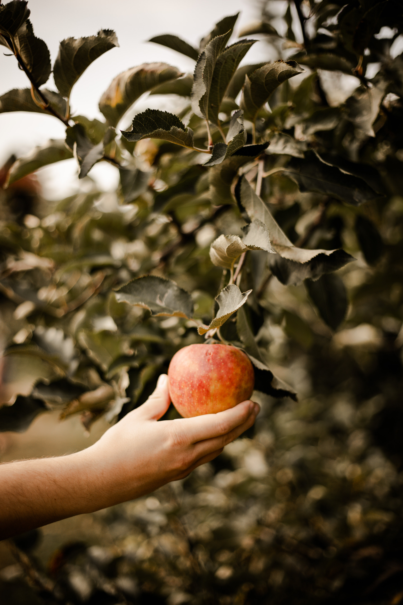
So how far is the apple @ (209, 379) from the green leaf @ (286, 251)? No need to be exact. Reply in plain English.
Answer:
The actual distance between the apple @ (209, 379) and the green leaf @ (286, 251) is close to 13cm.
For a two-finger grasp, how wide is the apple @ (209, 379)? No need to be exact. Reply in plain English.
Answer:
The estimated width of the apple @ (209, 379) is 8cm.
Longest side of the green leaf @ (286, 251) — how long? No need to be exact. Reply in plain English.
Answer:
Tip to tip, the green leaf @ (286, 251) measures about 11cm.
